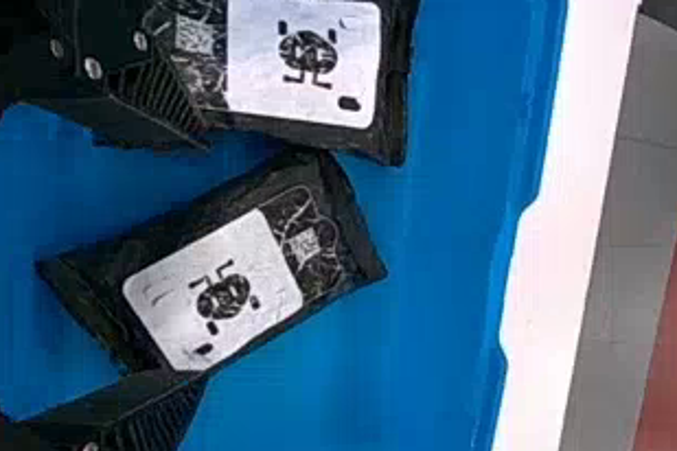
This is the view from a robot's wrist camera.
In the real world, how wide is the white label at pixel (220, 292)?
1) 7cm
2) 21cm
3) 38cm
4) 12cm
1)
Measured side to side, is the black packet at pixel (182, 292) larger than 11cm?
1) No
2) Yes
1)
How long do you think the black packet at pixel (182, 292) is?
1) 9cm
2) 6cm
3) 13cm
3)
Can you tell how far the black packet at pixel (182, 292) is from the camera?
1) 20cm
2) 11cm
1)
